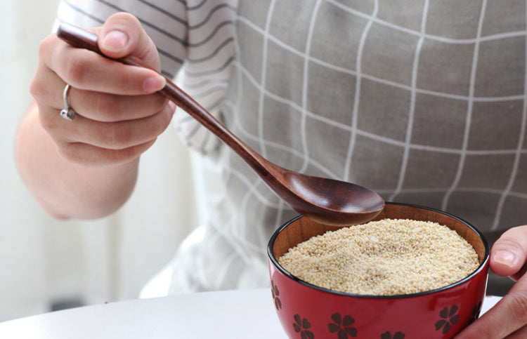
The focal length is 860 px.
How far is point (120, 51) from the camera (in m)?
0.41
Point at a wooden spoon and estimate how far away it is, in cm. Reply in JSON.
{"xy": [279, 178], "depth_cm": 43.6}
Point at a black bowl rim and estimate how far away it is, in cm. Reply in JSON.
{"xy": [379, 297], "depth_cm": 37.1}
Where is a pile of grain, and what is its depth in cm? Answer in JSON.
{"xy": [383, 258], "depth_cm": 42.2}
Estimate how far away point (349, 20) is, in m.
0.58
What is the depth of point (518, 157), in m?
0.57
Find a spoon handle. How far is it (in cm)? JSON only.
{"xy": [175, 97], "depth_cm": 42.5}
